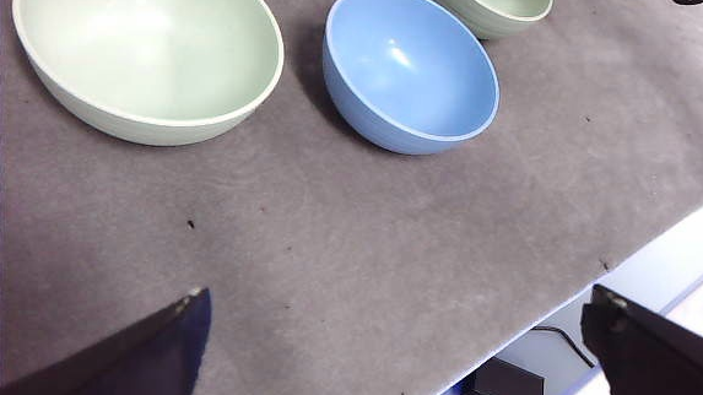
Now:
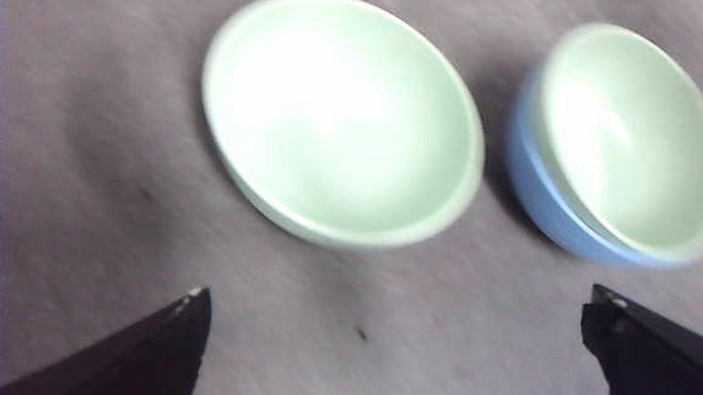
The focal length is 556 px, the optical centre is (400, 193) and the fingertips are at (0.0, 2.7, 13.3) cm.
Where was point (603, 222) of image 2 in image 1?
[403, 121]
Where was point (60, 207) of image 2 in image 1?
out of view
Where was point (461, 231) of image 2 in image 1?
[288, 142]
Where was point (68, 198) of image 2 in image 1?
out of view
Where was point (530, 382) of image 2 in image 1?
[353, 253]
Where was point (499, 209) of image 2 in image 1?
[324, 123]
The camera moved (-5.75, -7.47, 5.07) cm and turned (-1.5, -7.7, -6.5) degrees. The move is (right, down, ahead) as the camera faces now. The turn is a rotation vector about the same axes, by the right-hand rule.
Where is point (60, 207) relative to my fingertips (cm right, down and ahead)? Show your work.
In image 1: out of view, so can't triangulate
Depth ≈ 25.7 cm
Right of the camera = (x - centre x) × depth / focal length = (60 - 400) × 25.7 / 556 = -15.7 cm
Down from the camera = (y - centre y) × depth / focal length = (207 - 193) × 25.7 / 556 = 0.6 cm
From the fingertips = (right, down, depth) - fingertips = (-15.7, 0.6, 25.7) - (0.0, 2.7, 13.3) = (-15.7, -2.1, 12.4) cm
Is that point where the fingertips would close? no
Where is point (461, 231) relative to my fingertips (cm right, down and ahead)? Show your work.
In image 1: (288, 142)
Lens distortion: small
Corrected for the turn = (288, 142) rotated by (1.5, 7.7, 6.5) degrees = (371, 120)
Parallax in y = 120 - 231 = -111 px
Pixels from centre = 120 - 193 = -73 px
Depth = (focal length × move down - pixels from centre × move ahead) / parallax = (556 × (-7.47) - (-73) × 5.07) / (-111) = (-4153.32 - (-370.11)) / (-111) = -3783.21 / (-111) = 34.1 cm
Right of the camera = (x - centre x) × depth / focal length = (461 - 400) × 34.1 / 556 = 3.7 cm
Down from the camera = (y - centre y) × depth / focal length = (231 - 193) × 34.1 / 556 = 2.3 cm
From the fingertips = (right, down, depth) - fingertips = (3.7, 2.3, 34.1) - (0.0, 2.7, 13.3) = (3.7, -0.4, 20.8) cm
Is that point where the fingertips would close? no
